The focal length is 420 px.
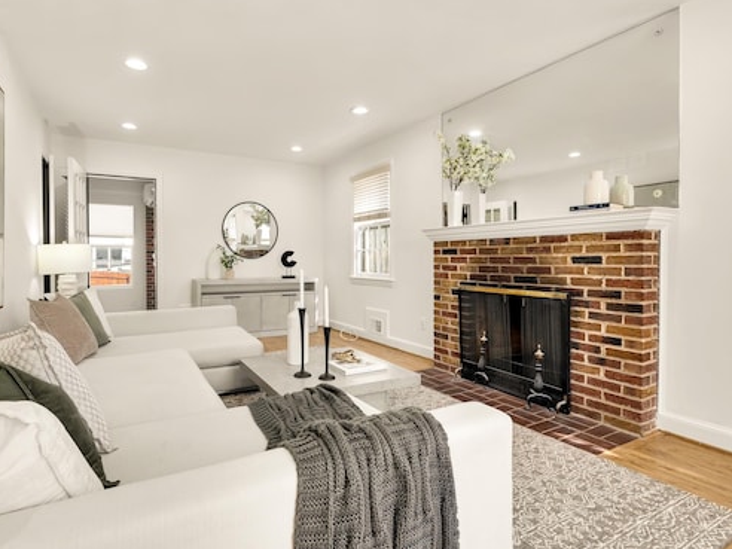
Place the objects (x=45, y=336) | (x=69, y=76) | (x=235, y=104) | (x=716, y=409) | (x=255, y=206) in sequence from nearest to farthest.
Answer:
(x=45, y=336), (x=716, y=409), (x=69, y=76), (x=235, y=104), (x=255, y=206)

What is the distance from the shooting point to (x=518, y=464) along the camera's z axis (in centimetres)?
217

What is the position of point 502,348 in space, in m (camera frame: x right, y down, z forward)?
(1.05, 0.58, 3.39)

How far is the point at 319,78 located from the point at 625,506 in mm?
3184

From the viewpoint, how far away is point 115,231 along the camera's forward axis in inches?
252

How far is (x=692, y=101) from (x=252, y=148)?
4.30 meters

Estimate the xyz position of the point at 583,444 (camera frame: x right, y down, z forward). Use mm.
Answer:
(1193, 931, 2437)

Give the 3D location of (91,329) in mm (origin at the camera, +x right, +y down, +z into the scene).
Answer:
(-1811, 360, 2690)

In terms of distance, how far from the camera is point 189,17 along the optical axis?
2.36 m

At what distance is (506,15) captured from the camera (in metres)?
2.45

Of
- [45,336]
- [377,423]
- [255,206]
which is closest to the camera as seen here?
[377,423]

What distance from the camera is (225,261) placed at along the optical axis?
5.46 m

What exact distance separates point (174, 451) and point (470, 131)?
337 cm

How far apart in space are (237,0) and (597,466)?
304 cm

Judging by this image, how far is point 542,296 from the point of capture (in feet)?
9.98

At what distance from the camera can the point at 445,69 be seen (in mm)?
3126

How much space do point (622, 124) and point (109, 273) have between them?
6739 millimetres

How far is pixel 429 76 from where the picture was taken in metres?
3.25

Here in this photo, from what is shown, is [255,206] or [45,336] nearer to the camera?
[45,336]

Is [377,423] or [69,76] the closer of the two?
[377,423]

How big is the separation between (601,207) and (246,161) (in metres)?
4.43

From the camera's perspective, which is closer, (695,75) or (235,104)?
(695,75)

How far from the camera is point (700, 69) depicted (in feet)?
7.97
